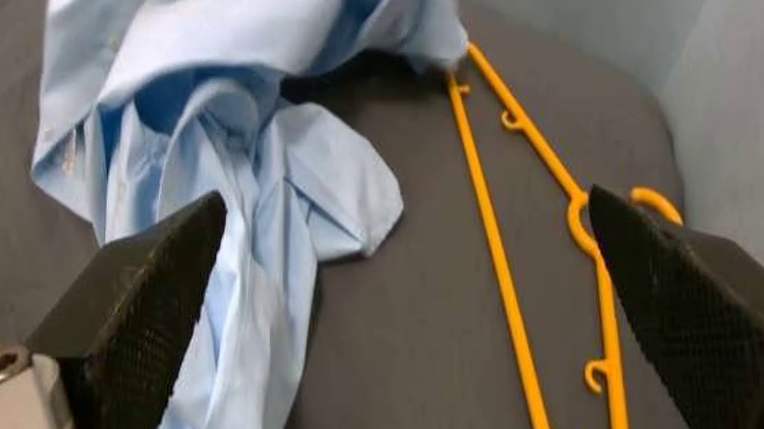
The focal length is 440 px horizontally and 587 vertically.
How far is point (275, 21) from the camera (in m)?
0.358
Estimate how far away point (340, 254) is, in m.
0.364
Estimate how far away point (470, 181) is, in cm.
43.6
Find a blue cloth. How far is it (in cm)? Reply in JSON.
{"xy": [174, 34], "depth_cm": 32.4}
